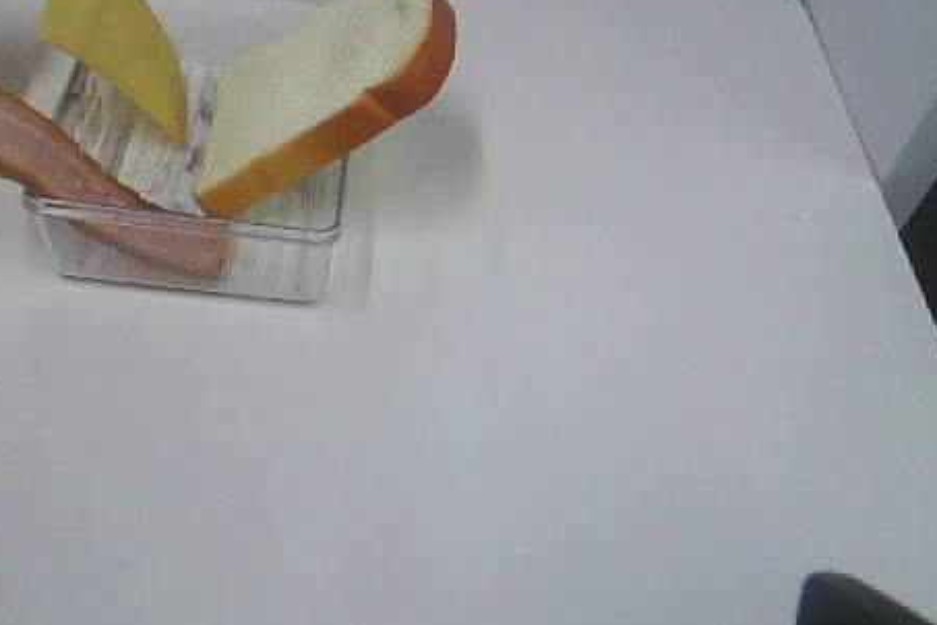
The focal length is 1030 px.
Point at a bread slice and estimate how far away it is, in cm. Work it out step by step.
Position in the image: (367, 61)
Edges: (202, 160), (449, 9)
Size in pixels = sqrt((449 - 202)^2 + (160 - 9)^2) = 289 px
True size: about 13.0 cm
Distance from the camera = focal length * true size / size in pixels = 1030 * 13.0 / 289 = 46.3 cm
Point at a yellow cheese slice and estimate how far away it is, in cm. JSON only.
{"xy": [100, 19], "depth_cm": 49.1}
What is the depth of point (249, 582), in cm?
37.3
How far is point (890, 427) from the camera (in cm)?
44.0
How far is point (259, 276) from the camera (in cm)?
44.7
